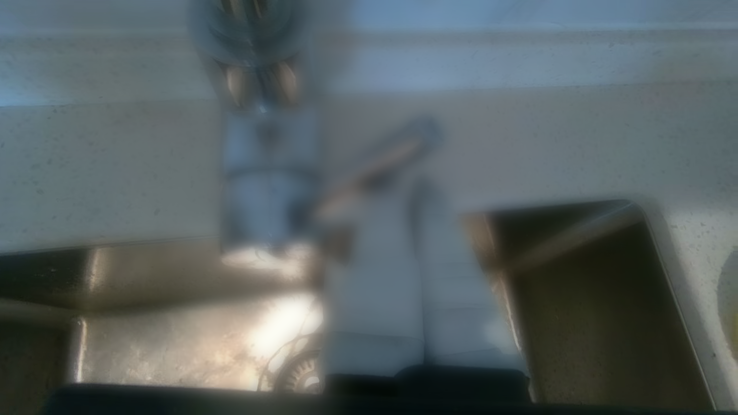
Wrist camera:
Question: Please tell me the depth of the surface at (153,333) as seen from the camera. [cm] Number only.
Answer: 40.0

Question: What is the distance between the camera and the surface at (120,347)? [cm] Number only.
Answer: 39.3

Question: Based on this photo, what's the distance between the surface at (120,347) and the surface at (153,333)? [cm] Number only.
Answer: 3.5

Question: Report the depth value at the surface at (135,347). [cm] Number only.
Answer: 39.3

